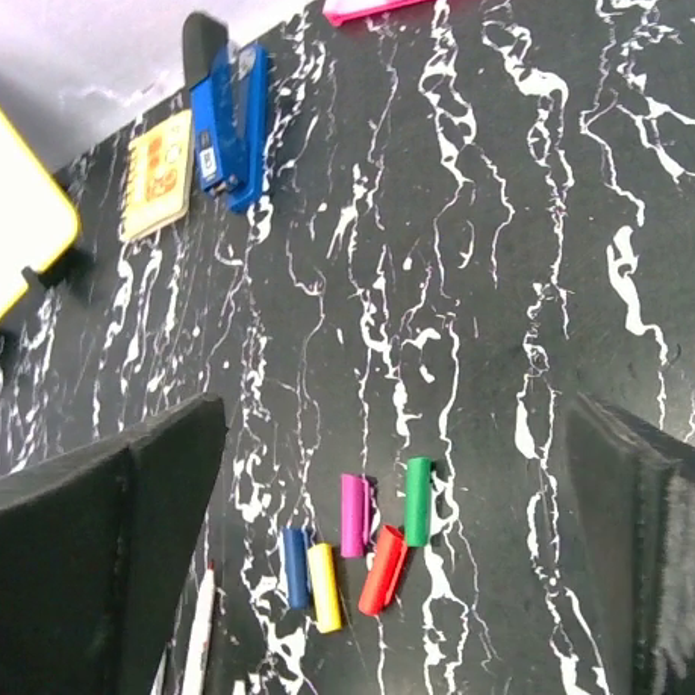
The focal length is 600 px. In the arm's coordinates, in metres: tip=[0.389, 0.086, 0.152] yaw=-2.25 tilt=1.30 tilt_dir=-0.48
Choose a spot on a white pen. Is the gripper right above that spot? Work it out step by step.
White pen: at (202, 630)
Where the gripper would land: (584, 467)
Error right in the picture: about -0.235 m
Error up in the picture: about -0.077 m
Picture right, in the arm's axes = (cos(yaw), sin(yaw)) = (cos(-2.25), sin(-2.25)) = (-0.628, -0.778)
Picture up, in the arm's axes = (-sin(yaw), cos(yaw)) = (0.778, -0.628)
Move = error right * picture right + error up * picture up = -0.235 * (-0.628, -0.778) + (-0.077) * (0.778, -0.628) = (0.088, 0.231) m
Goal = tip + move = (0.389, 0.086) + (0.088, 0.231) = (0.477, 0.317) m
Distance to move = sqrt(0.088^2 + 0.231^2) = 0.247 m
Lined up (within 0.02 m)? 0.247 >= 0.02, so no
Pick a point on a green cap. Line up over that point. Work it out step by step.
Green cap: at (420, 467)
Where the gripper would land: (584, 467)
Error right in the picture: about -0.079 m
Error up in the picture: about 0.006 m
Picture right, in the arm's axes = (cos(yaw), sin(yaw)) = (cos(-2.25), sin(-2.25)) = (-0.628, -0.778)
Picture up, in the arm's axes = (-sin(yaw), cos(yaw)) = (0.778, -0.628)
Move = error right * picture right + error up * picture up = -0.079 * (-0.628, -0.778) + 0.006 * (0.778, -0.628) = (0.054, 0.058) m
Goal = tip + move = (0.389, 0.086) + (0.054, 0.058) = (0.443, 0.144) m
Distance to move = sqrt(0.054^2 + 0.058^2) = 0.079 m
Already lined up (within 0.02 m)? 0.079 >= 0.02, so no
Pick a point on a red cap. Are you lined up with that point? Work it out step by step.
Red cap: at (389, 551)
Where the gripper would land: (584, 467)
Error right in the picture: about -0.097 m
Error up in the picture: about -0.034 m
Picture right, in the arm's axes = (cos(yaw), sin(yaw)) = (cos(-2.25), sin(-2.25)) = (-0.628, -0.778)
Picture up, in the arm's axes = (-sin(yaw), cos(yaw)) = (0.778, -0.628)
Move = error right * picture right + error up * picture up = -0.097 * (-0.628, -0.778) + (-0.034) * (0.778, -0.628) = (0.034, 0.097) m
Goal = tip + move = (0.389, 0.086) + (0.034, 0.097) = (0.423, 0.183) m
Distance to move = sqrt(0.034^2 + 0.097^2) = 0.103 m
Lined up (within 0.02 m)? 0.103 >= 0.02, so no
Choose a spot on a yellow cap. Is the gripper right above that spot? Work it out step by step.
Yellow cap: at (320, 554)
Where the gripper would land: (584, 467)
Error right in the picture: about -0.142 m
Error up in the picture: about -0.035 m
Picture right, in the arm's axes = (cos(yaw), sin(yaw)) = (cos(-2.25), sin(-2.25)) = (-0.628, -0.778)
Picture up, in the arm's axes = (-sin(yaw), cos(yaw)) = (0.778, -0.628)
Move = error right * picture right + error up * picture up = -0.142 * (-0.628, -0.778) + (-0.035) * (0.778, -0.628) = (0.062, 0.132) m
Goal = tip + move = (0.389, 0.086) + (0.062, 0.132) = (0.451, 0.218) m
Distance to move = sqrt(0.062^2 + 0.132^2) = 0.146 m
Lined up (within 0.02 m)? 0.146 >= 0.02, so no
